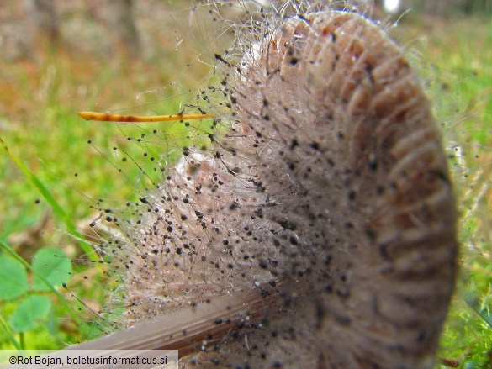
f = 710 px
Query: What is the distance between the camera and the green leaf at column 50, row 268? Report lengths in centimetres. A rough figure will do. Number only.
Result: 10
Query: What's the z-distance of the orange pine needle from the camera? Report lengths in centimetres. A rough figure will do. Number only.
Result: 9
